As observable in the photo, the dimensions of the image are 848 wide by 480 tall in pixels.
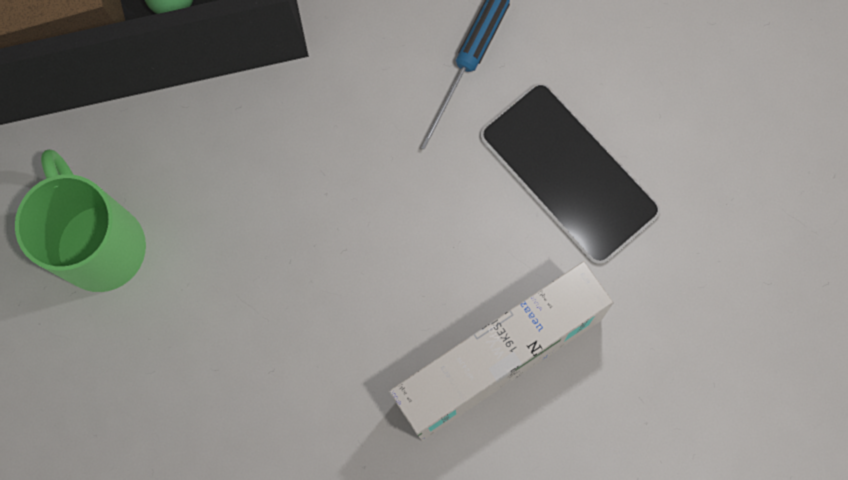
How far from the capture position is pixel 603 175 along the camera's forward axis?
1015 mm

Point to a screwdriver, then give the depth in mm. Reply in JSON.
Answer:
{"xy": [475, 46], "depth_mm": 1032}

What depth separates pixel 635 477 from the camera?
0.970 metres

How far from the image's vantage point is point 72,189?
97.3cm

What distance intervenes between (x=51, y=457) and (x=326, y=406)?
0.743 feet

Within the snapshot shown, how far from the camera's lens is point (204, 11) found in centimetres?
94.0

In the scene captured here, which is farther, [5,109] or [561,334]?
[5,109]

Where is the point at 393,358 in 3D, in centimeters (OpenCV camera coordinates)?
(-2.5, 9.7, 99.8)

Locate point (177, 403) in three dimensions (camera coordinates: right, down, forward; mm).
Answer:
(-201, 133, 998)

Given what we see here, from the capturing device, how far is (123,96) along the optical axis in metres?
1.052

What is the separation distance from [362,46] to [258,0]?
0.455 feet

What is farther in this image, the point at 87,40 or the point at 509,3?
the point at 509,3

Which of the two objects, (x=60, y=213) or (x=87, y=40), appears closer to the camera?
(x=87, y=40)

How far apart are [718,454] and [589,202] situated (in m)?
0.227

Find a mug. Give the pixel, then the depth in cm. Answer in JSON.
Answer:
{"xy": [78, 229], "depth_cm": 102.8}

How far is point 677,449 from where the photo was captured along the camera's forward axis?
0.974m

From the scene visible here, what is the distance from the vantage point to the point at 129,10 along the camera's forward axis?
3.508ft

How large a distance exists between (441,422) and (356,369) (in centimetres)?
10.2

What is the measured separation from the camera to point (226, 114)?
1048mm
